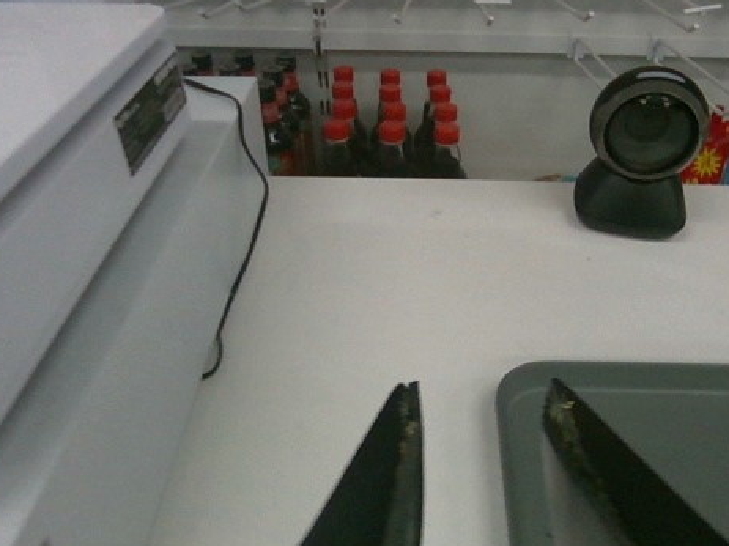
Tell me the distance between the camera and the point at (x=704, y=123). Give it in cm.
47.5 cm
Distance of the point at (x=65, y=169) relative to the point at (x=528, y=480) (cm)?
26.4 cm
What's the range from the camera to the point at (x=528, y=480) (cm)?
33.2 cm
